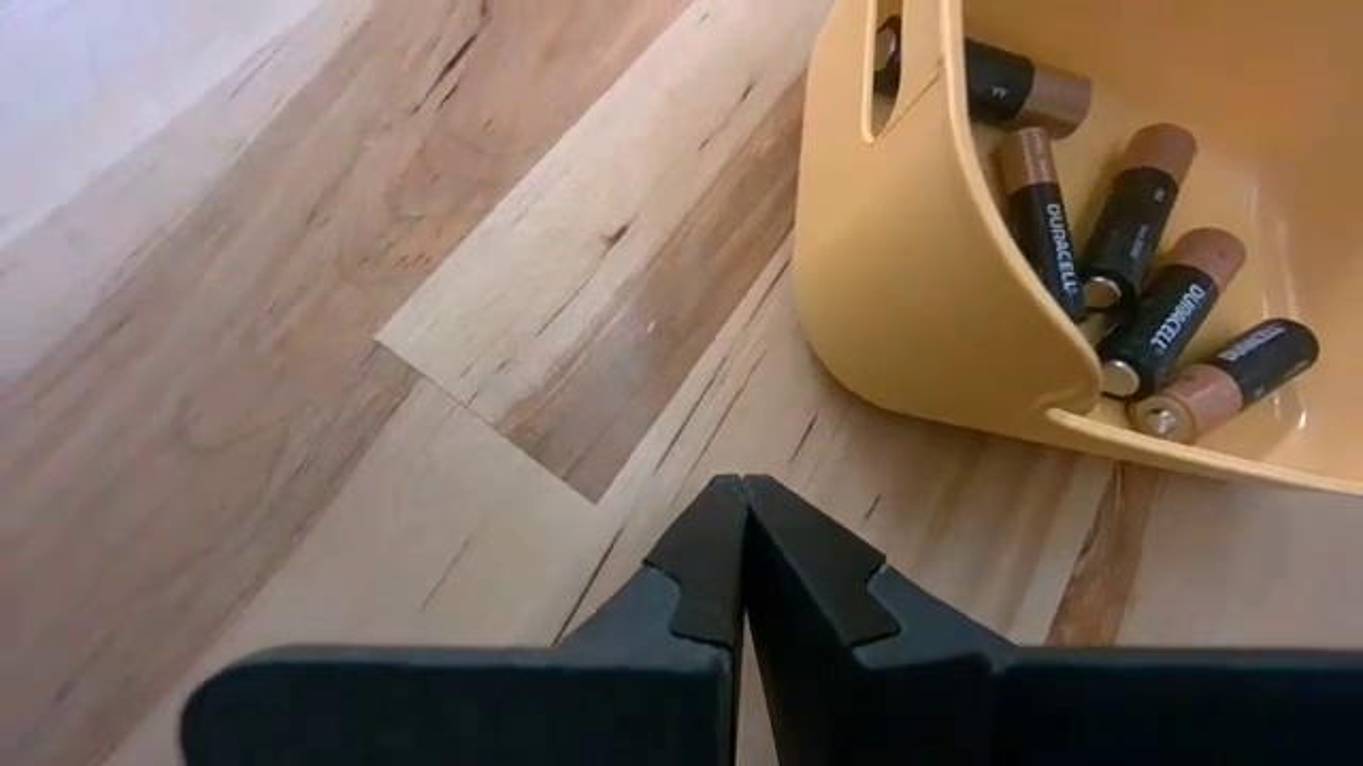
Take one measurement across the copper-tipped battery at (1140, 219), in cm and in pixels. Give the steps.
Physical span ≈ 1.3 cm
Edge pixels: (1103, 205), (1162, 228)
Span in the image = √((1162 − 1103)² + (228 − 205)²) = 63 px
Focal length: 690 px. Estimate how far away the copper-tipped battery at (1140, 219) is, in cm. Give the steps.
Depth = focal length × physical span / span in the image = 690 × 1.3 / 63 = 14.2 cm
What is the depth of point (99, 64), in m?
0.104
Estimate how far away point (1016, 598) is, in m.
0.136
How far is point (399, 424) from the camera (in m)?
0.107
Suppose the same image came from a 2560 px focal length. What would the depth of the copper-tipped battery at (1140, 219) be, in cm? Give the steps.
Depth = focal length × physical span / span in the image = 2560 × 1.3 / 63 = 52.8 cm
